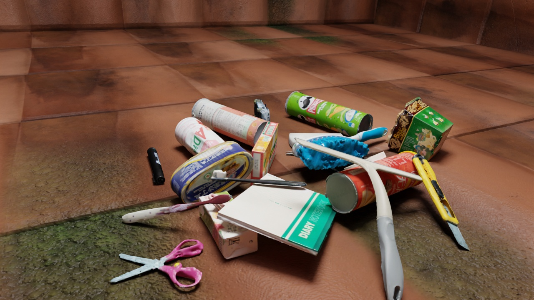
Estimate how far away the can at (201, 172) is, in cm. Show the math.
Opposite edges: (173, 191), (250, 153)
Actual span parallel to the image plane ≈ 15.2 cm
Span in the image = √((250 − 173)² + (191 − 153)²) = 86 px
Focal length ≈ 380 px
Distance = focal length × actual span ÷ span in the image = 380 × 15.2 ÷ 86 = 67.2 cm
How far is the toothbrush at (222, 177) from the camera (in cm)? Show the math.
Opposite edges: (211, 175), (305, 182)
Actual span parallel to the image plane ≈ 16.2 cm
Span in the image = √((305 − 211)² + (182 − 175)²) = 94 px
Distance = focal length × actual span ÷ span in the image = 380 × 16.2 ÷ 94 = 65.5 cm
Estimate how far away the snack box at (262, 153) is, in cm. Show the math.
Opposite edges: (267, 121), (260, 178)
Actual span parallel to the image plane ≈ 11.7 cm
Span in the image = √((267 − 260)² + (178 − 121)²) = 57 px
Distance = focal length × actual span ÷ span in the image = 380 × 11.7 ÷ 57 = 78.0 cm
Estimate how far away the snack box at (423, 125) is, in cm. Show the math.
Opposite edges: (420, 97), (391, 149)
Actual span parallel to the image plane ≈ 13.9 cm
Span in the image = √((420 − 391)² + (149 − 97)²) = 60 px
Distance = focal length × actual span ÷ span in the image = 380 × 13.9 ÷ 60 = 88.0 cm
